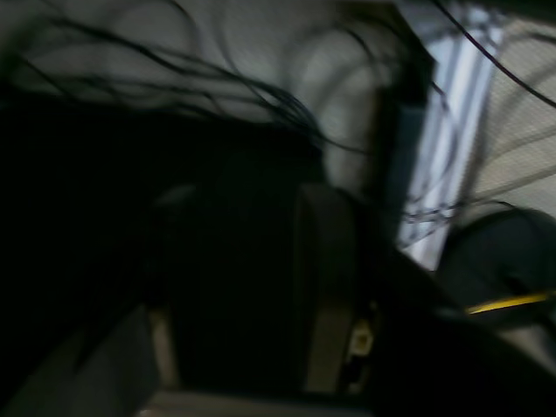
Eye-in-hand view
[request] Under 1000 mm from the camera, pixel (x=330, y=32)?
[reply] yes
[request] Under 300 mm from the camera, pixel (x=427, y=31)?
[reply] no
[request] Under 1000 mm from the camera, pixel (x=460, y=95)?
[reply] yes
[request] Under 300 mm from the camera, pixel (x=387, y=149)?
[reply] no
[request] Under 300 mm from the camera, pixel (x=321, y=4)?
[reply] no
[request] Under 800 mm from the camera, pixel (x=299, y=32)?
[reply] yes
